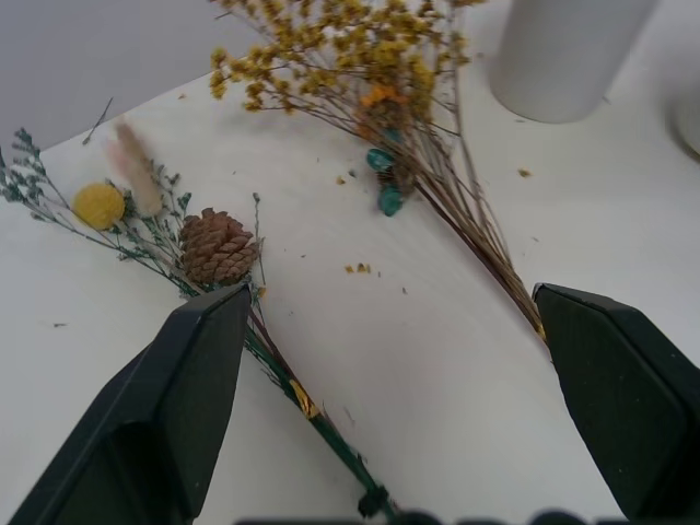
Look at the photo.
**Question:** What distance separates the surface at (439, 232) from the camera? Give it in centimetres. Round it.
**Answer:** 25

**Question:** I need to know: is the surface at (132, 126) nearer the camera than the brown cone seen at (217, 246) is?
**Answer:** no

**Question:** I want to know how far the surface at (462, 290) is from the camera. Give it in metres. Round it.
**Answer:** 0.23

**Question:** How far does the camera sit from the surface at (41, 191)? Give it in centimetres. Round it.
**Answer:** 27

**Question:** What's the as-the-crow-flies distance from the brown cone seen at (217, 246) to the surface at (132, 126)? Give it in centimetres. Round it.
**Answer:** 15

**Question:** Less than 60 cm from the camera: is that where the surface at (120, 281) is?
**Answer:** yes

